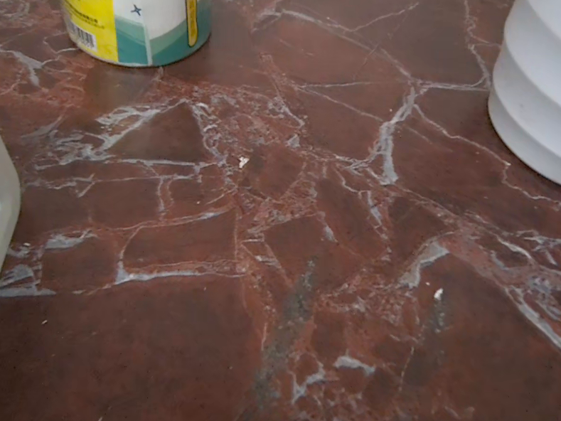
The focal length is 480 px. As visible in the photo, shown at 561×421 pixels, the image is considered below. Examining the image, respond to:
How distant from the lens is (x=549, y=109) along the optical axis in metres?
0.218

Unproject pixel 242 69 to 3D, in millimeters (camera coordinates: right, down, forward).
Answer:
(-21, -74, 264)

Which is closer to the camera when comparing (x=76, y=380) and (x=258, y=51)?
(x=76, y=380)

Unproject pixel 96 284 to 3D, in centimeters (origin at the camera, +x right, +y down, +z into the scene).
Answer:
(-6.9, 2.6, 18.1)

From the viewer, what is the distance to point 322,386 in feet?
0.567

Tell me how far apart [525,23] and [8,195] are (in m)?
0.232

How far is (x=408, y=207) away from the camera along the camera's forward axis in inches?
8.86

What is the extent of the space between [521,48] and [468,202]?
0.072 m

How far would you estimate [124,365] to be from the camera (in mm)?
167

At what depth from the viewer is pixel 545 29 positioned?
0.204m

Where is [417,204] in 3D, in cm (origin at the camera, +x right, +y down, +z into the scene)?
(6.5, -0.3, 22.7)

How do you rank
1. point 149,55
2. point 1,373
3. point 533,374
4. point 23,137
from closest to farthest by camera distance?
point 1,373 → point 533,374 → point 23,137 → point 149,55

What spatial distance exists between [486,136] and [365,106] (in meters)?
0.068

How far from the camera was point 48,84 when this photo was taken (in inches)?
9.34

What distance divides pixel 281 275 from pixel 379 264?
0.043 meters

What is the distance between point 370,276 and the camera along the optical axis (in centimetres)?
20.1

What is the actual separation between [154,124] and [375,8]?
7.00 inches

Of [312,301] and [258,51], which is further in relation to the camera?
[258,51]

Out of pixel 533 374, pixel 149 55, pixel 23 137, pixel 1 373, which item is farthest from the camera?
pixel 149 55

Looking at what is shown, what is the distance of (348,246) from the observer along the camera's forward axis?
0.681ft

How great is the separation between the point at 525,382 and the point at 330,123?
0.139 metres

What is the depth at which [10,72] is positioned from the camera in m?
0.239
